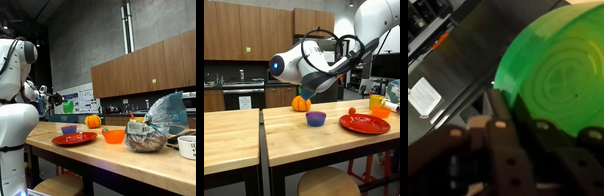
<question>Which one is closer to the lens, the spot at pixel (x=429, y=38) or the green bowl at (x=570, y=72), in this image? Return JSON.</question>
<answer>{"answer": "green bowl at (x=570, y=72)"}</answer>
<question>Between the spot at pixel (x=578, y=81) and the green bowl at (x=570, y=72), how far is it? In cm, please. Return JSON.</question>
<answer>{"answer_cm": 1}</answer>
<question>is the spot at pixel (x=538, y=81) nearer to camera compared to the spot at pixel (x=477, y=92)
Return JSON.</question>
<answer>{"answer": true}</answer>
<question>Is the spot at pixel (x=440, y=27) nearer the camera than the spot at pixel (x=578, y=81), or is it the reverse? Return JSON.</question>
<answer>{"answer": "spot at pixel (x=578, y=81)"}</answer>
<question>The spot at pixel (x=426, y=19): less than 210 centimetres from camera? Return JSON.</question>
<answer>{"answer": false}</answer>
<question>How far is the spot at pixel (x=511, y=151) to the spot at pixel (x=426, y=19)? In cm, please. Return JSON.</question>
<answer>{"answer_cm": 537}</answer>
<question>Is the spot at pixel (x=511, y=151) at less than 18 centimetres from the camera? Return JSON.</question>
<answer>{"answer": true}</answer>
